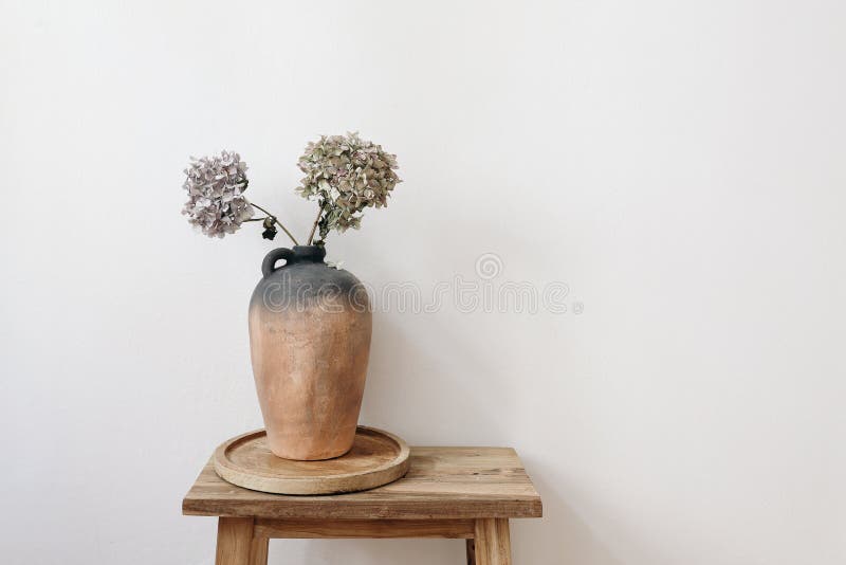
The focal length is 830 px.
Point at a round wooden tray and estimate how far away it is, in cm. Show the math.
Pixel: (313, 476)
Opposite edges: (216, 468), (406, 463)
Apparent size = sqrt((406 - 216)^2 + (468 - 463)^2) = 190 px
Real size ≈ 26.1 cm
Depth = focal length * real size / apparent size = 830 * 26.1 / 190 = 114.0 cm
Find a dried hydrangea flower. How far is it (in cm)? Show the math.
Pixel: (346, 179)
Opposite edges: (309, 238), (380, 145)
Apparent size = sqrt((380 - 309)^2 + (238 - 145)^2) = 117 px
Real size ≈ 16.2 cm
Depth = focal length * real size / apparent size = 830 * 16.2 / 117 = 114.9 cm
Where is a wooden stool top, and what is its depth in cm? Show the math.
Pixel: (398, 498)
Opposite edges: (182, 505), (531, 483)
Apparent size = sqrt((531 - 182)^2 + (505 - 483)^2) = 350 px
Real size ≈ 46.2 cm
Depth = focal length * real size / apparent size = 830 * 46.2 / 350 = 109.6 cm
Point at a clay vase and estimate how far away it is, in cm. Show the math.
Pixel: (309, 353)
Opposite edges: (305, 245), (313, 459)
Apparent size = sqrt((313 - 305)^2 + (459 - 245)^2) = 214 px
Real size ≈ 29.6 cm
Depth = focal length * real size / apparent size = 830 * 29.6 / 214 = 114.8 cm
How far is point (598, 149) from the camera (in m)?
1.341
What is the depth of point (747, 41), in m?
1.351
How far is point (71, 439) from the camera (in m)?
1.318
